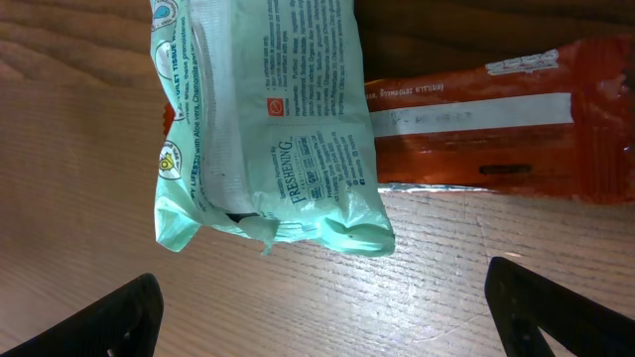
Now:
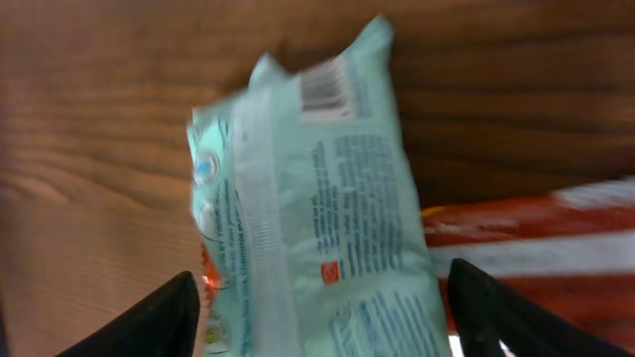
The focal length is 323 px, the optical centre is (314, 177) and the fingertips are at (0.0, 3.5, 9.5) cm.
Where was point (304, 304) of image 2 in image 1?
[249, 128]
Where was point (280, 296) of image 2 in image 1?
[228, 120]
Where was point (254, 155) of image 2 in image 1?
out of view
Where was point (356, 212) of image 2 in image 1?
[304, 58]
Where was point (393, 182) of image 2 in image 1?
[340, 36]
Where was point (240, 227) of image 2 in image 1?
[194, 60]
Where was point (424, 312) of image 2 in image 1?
[355, 147]
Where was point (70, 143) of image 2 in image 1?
[21, 12]
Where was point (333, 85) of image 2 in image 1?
out of view
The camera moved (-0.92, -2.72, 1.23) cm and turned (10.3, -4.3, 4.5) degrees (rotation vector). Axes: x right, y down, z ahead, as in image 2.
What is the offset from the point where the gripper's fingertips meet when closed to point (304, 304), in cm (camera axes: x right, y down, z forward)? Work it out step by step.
In image 1: (249, 128)
Lens distortion: small
Corrected for the turn = (249, 128) rotated by (-10.3, 4.3, -4.5) degrees = (273, 191)
Parallax in y = 191 - 304 = -113 px
Pixels from centre = 191 - 177 = 14 px
Depth = (focal length * move down - pixels from centre * move ahead) / parallax = (323 * (-2.72) - 14 * 1.23) / (-113) = (-878.56 - 17.22) / (-113) = -895.78 / (-113) = 7.9 cm
Right of the camera = (x - centre x) * depth / focal length = (304 - 314) * 7.9 / 323 = -0.2 cm
Down from the camera = (y - centre y) * depth / focal length = (304 - 177) * 7.9 / 323 = 3.1 cm
Offset = (right, down, depth) - fingertips = (-0.2, 3.1, 7.9) - (0.0, 3.5, 9.5) = (-0.2, -0.4, -1.6) cm
Between the fingers? yes
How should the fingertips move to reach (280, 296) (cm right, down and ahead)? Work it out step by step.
In image 1: (228, 120)
Lens distortion: small
Corrected for the turn = (228, 120) rotated by (-10.3, 4.3, -4.5) degrees = (253, 185)
Parallax in y = 185 - 296 = -111 px
Pixels from centre = 185 - 177 = 8 px
Depth = (focal length * move down - pixels from centre * move ahead) / parallax = (323 * (-2.72) - 8 * 1.23) / (-111) = (-878.56 - 9.84) / (-111) = -888.4 / (-111) = 8.0 cm
Right of the camera = (x - centre x) * depth / focal length = (280 - 314) * 8.0 / 323 = -0.8 cm
Down from the camera = (y - centre y) * depth / focal length = (296 - 177) * 8.0 / 323 = 2.9 cm
Offset = (right, down, depth) - fingertips = (-0.8, 2.9, 8.0) - (0.0, 3.5, 9.5) = (-0.8, -0.6, -1.5) cm
Between the fingers? maybe
